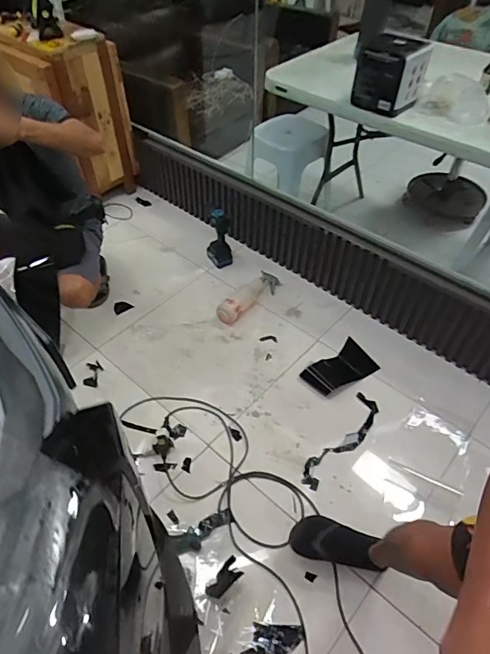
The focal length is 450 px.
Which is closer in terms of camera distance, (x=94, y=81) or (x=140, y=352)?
(x=140, y=352)

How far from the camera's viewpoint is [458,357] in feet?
5.211

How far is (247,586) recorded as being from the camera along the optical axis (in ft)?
3.744

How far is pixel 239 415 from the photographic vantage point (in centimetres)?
148.9

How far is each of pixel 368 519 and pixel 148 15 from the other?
2.358 metres

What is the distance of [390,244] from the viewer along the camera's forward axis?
1624 mm

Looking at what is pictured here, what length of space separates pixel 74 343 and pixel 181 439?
0.616 m

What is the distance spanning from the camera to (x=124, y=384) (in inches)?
61.95

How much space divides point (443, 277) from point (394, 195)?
912mm

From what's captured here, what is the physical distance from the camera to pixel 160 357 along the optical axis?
5.292ft

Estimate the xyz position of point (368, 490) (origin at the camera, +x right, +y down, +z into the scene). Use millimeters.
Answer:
(362, 481, 1320)

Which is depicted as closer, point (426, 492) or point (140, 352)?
point (426, 492)

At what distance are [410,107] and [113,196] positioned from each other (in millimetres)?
1468

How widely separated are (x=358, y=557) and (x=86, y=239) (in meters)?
1.331

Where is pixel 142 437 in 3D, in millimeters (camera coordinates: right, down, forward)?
(-329, 356, 1422)

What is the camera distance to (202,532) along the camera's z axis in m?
1.230

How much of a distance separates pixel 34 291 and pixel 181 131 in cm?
136.3

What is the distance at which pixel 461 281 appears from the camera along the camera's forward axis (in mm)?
1487

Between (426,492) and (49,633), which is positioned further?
(426,492)

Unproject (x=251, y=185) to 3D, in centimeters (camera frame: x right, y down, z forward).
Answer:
(2.6, -57.1, 184.0)

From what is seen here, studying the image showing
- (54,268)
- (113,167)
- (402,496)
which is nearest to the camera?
(402,496)

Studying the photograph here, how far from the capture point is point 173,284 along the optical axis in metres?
2.029

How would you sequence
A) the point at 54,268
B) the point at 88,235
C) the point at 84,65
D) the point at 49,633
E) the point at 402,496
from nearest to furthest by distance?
1. the point at 49,633
2. the point at 402,496
3. the point at 54,268
4. the point at 88,235
5. the point at 84,65
